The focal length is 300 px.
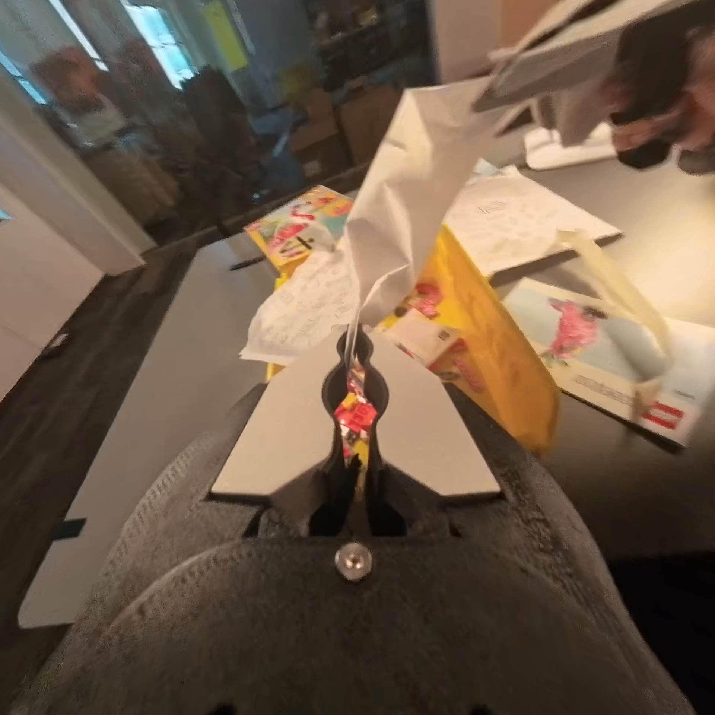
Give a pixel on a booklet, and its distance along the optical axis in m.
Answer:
[599,348], 0.302 m

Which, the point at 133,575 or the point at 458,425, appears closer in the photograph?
the point at 133,575

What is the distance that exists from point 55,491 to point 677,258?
2.202 m

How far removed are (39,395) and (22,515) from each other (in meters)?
0.960

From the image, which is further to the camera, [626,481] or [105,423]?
[105,423]

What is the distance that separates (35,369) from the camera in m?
2.225

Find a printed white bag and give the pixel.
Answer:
[305,309]

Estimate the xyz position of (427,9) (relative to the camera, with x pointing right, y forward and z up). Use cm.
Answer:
(68.5, 292.6, 339.9)

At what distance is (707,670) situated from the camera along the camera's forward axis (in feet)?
0.621

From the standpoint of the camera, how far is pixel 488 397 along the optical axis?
0.994ft

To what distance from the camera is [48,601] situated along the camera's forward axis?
0.317 m

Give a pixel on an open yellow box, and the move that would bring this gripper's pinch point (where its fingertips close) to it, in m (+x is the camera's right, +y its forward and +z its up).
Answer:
(499, 348), offset (0.124, 0.112, -0.007)

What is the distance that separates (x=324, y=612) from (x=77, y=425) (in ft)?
7.446

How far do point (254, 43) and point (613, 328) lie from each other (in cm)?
499.8

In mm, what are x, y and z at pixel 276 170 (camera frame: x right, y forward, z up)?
(-909, 3382, 2110)

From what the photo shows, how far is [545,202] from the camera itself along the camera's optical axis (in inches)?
17.85

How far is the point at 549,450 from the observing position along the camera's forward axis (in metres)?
0.261

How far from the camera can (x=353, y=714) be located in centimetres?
3.7

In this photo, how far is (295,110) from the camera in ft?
11.747

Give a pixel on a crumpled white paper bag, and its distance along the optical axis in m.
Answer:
(390, 216), 0.145 m

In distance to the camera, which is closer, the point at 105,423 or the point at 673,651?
the point at 673,651
